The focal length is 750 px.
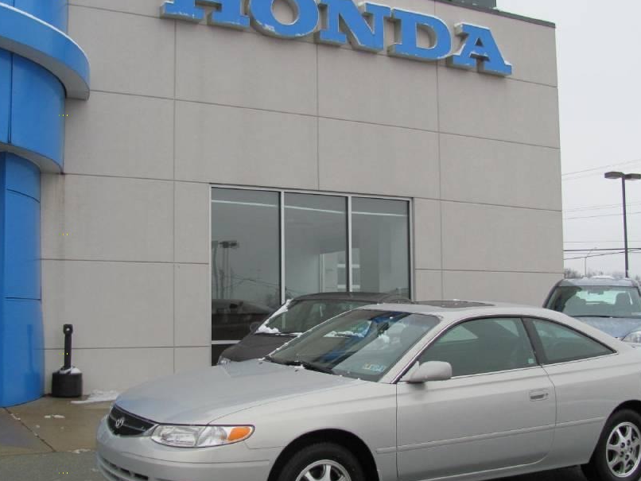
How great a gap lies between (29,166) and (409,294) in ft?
22.2

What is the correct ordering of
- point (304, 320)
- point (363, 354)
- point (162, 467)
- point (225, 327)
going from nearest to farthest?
point (162, 467) < point (363, 354) < point (304, 320) < point (225, 327)

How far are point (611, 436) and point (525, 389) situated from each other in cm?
101

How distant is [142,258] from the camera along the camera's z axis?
36.0 feet

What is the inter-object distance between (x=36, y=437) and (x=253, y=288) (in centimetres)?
495

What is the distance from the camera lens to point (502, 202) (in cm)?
1426

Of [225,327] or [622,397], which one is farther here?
[225,327]

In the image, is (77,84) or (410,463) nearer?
(410,463)

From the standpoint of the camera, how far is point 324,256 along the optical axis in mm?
12711

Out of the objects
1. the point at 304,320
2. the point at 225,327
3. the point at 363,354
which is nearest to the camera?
the point at 363,354

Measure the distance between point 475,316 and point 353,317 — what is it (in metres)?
1.03

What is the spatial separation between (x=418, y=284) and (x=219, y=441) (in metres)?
9.38

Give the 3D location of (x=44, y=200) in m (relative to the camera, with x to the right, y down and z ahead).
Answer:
(-3.89, -0.56, 10.43)

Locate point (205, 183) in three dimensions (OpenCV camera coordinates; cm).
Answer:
(-178, -89, 1156)

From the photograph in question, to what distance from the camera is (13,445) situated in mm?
7064

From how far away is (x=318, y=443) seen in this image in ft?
14.7

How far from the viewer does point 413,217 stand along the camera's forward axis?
1335 cm

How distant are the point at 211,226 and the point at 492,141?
19.4 ft

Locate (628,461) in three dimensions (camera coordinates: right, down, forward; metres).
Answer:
(2.41, 1.73, 5.82)

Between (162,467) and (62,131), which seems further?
(62,131)

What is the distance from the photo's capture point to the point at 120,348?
10.7 m

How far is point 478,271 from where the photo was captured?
13.9 metres

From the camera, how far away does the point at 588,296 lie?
12037 mm
